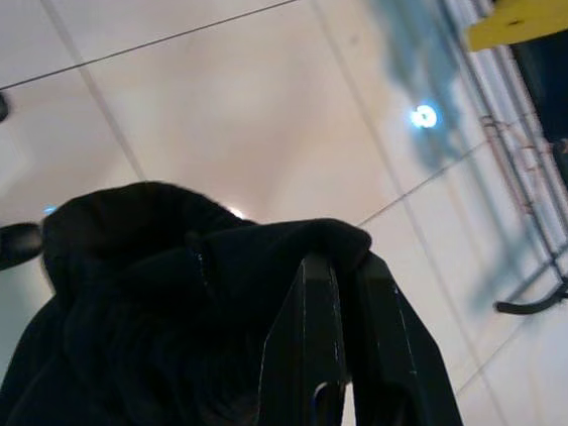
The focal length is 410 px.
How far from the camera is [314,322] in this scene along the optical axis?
74mm

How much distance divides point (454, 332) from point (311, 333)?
3.410ft

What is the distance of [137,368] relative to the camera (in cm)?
13.5

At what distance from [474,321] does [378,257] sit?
3.478 feet

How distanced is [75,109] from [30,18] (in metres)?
0.166

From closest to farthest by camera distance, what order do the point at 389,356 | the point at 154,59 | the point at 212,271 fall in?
the point at 389,356 → the point at 212,271 → the point at 154,59

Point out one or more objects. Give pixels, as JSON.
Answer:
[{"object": "black garment", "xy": [148, 302]}]

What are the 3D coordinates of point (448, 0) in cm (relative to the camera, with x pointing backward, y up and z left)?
(-106.2, 57.5, -44.5)

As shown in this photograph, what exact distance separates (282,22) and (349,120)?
0.864 ft

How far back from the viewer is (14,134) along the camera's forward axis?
67.7 centimetres

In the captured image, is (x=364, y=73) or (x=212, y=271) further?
(x=364, y=73)

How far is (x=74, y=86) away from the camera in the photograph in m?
0.716

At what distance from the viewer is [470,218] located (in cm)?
104.0

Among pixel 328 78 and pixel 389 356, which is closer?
pixel 389 356

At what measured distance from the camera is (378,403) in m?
0.068

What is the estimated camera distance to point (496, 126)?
3.574ft

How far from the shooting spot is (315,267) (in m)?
0.085

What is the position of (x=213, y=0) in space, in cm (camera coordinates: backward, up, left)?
(-83.9, 44.4, 14.7)
